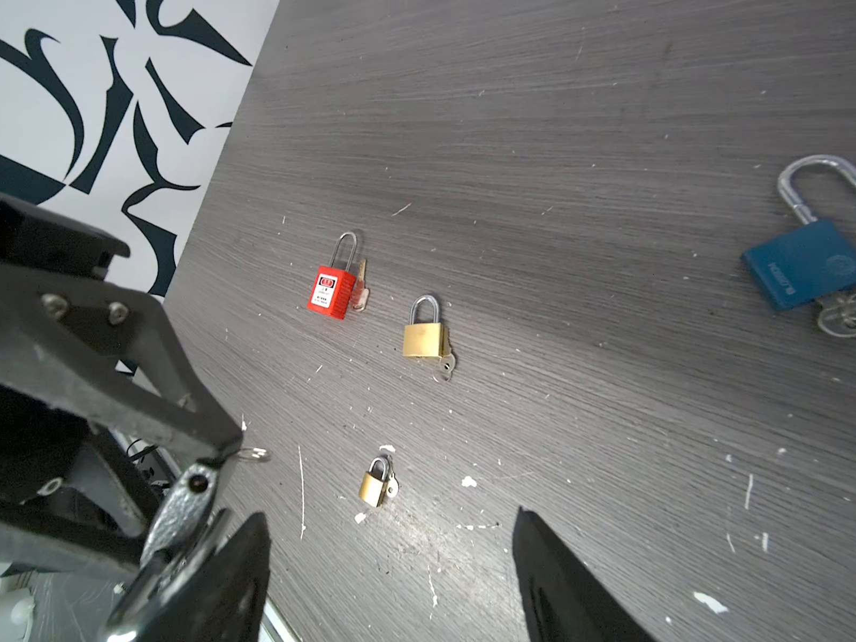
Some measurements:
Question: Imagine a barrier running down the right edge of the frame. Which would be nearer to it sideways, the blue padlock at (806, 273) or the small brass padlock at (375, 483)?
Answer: the blue padlock

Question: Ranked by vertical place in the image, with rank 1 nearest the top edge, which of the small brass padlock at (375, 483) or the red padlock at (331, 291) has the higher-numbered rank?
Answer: the small brass padlock

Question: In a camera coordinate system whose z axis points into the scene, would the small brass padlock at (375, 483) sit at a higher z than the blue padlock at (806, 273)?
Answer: yes

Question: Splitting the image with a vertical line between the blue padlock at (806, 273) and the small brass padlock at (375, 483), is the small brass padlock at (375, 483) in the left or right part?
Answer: left

